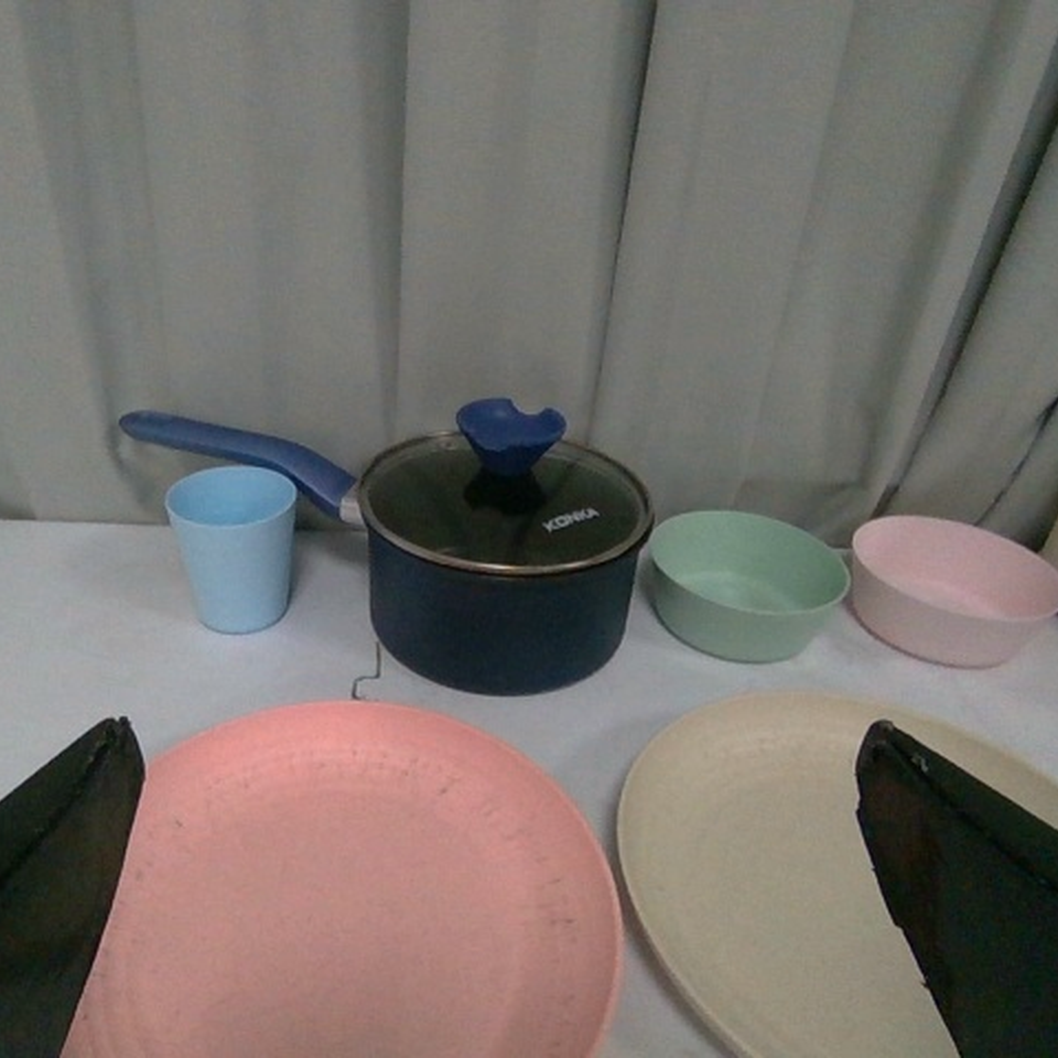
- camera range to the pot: 45.5 centimetres
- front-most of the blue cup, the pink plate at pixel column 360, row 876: The pink plate
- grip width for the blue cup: 6.5 centimetres
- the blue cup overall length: 10.2 centimetres
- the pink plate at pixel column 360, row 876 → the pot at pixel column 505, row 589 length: 15.7 centimetres
